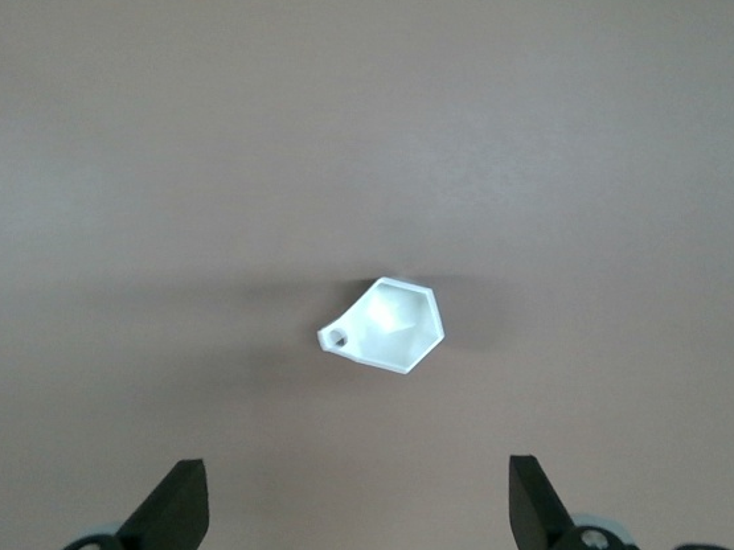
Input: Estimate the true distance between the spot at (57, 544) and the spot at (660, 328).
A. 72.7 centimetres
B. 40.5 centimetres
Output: A. 72.7 centimetres
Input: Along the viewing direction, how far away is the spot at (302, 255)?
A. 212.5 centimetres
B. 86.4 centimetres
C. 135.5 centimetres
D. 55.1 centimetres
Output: D. 55.1 centimetres
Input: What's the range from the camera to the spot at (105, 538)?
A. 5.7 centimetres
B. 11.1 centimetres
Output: B. 11.1 centimetres
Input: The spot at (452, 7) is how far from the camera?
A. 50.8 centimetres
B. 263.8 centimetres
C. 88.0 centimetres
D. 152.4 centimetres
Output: A. 50.8 centimetres
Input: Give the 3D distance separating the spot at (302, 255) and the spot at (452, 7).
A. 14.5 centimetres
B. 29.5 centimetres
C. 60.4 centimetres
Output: B. 29.5 centimetres
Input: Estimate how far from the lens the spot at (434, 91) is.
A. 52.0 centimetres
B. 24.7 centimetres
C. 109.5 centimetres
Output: A. 52.0 centimetres
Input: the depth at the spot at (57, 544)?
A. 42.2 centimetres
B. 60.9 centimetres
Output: B. 60.9 centimetres
